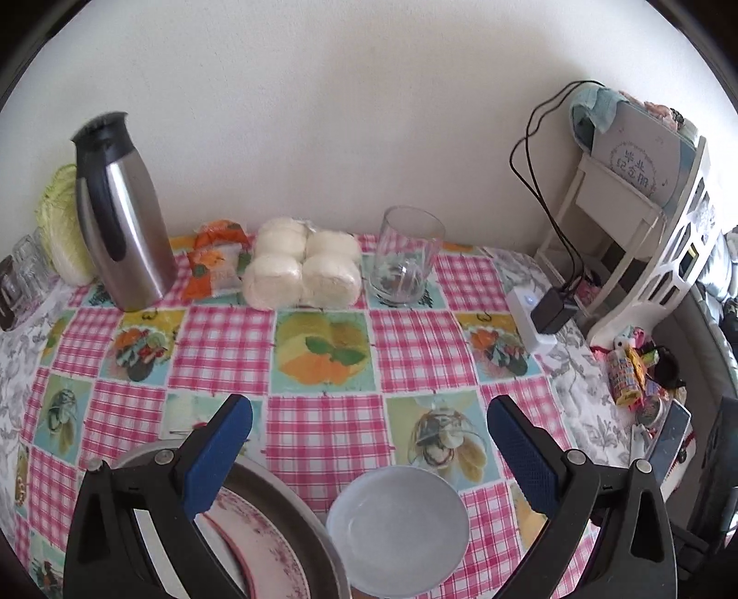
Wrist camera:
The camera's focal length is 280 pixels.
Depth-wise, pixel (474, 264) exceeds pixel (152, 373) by nine inches.
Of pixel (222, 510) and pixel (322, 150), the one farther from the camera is pixel (322, 150).
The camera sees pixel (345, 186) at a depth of eighteen inches.
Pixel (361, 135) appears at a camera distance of fifteen inches.
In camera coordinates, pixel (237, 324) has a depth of thirteen inches.
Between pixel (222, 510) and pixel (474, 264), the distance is twenty inches.
